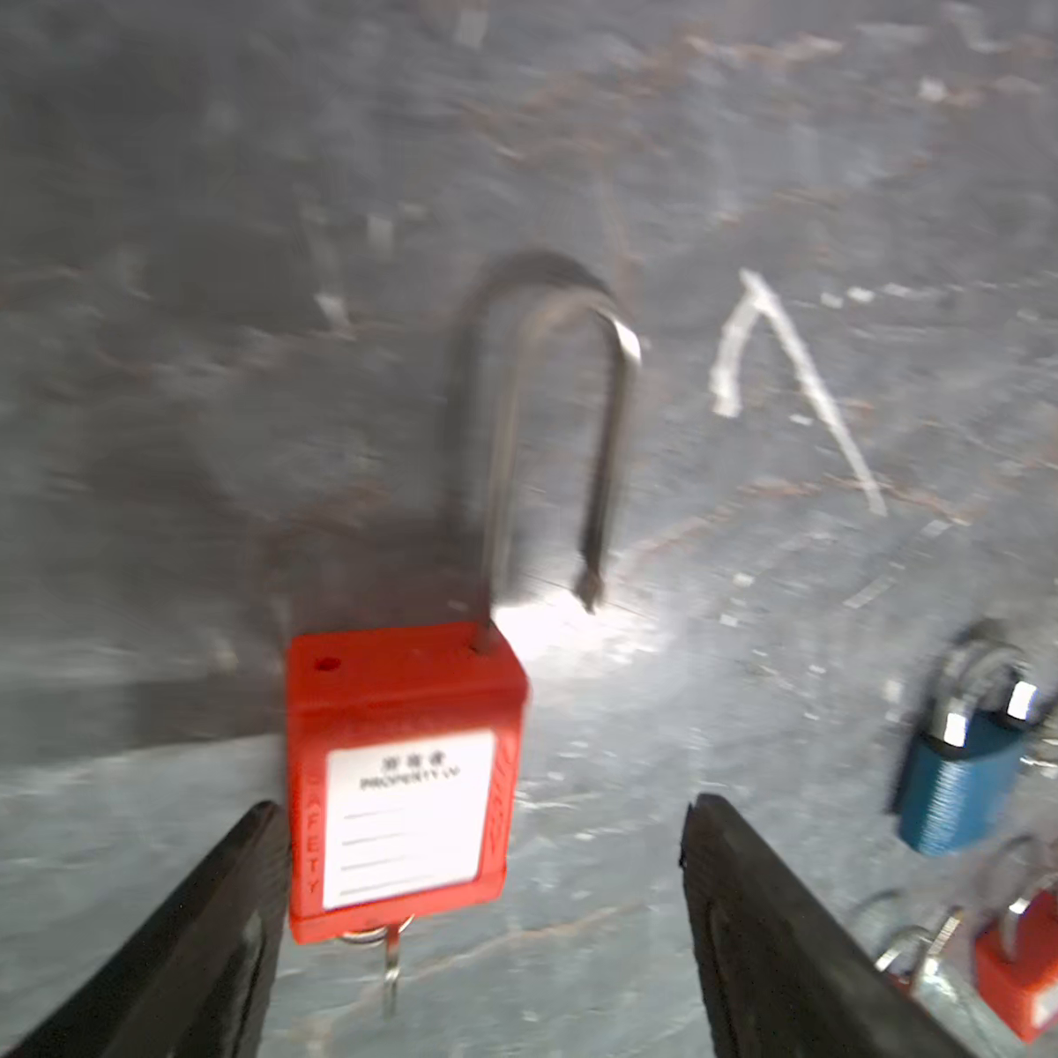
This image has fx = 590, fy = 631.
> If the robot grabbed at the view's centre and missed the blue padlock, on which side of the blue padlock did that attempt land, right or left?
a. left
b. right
a
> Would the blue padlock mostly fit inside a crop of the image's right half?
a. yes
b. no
a
